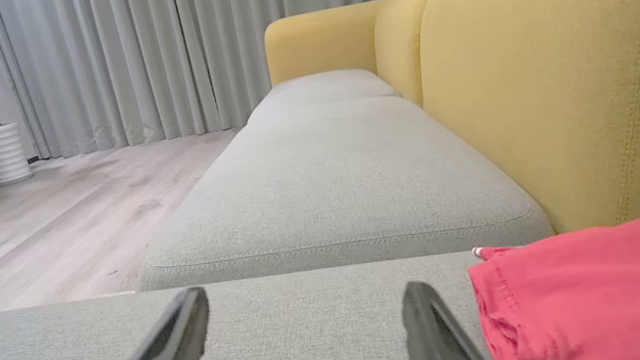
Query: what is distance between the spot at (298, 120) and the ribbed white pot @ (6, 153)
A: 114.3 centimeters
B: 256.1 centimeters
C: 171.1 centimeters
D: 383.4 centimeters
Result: B
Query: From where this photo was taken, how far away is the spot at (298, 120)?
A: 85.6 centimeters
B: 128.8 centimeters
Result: B
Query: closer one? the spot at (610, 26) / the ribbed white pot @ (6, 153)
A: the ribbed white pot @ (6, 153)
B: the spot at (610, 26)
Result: B
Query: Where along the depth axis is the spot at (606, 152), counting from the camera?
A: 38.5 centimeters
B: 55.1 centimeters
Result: B
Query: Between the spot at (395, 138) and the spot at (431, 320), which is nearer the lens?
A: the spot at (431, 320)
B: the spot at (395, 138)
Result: A
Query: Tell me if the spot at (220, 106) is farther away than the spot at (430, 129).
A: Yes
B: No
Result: A
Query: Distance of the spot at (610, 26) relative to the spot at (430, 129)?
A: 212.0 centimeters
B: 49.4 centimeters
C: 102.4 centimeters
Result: B
